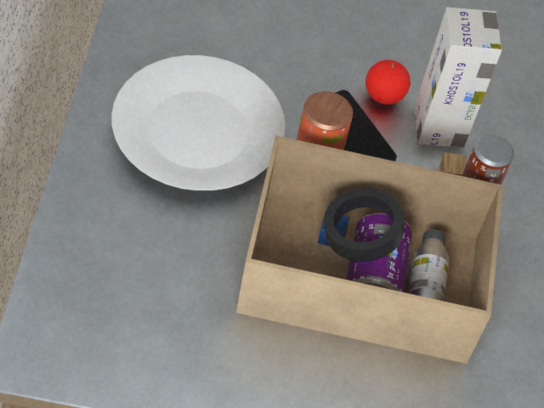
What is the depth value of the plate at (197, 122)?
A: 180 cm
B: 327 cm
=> A
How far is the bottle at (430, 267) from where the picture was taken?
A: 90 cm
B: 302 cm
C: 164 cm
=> C
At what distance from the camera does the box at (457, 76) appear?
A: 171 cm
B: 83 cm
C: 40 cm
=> A
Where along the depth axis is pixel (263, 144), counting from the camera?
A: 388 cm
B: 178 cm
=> B
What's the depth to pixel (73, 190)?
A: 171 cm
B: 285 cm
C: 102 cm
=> A
